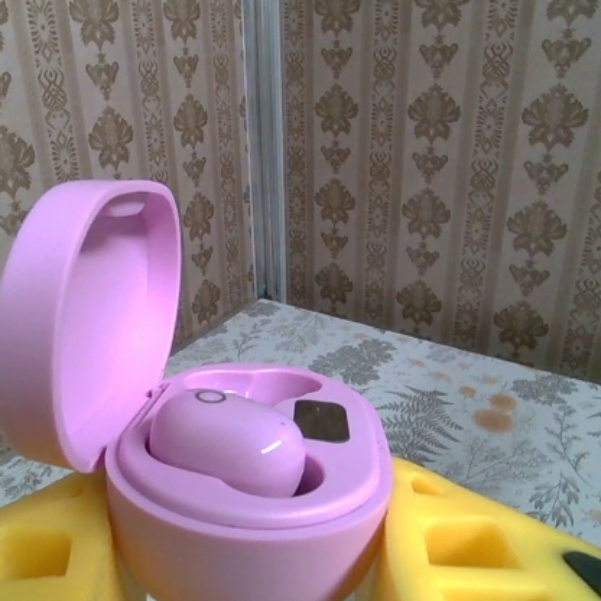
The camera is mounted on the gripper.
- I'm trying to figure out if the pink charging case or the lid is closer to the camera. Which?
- the pink charging case
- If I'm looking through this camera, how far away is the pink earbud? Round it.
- 3in
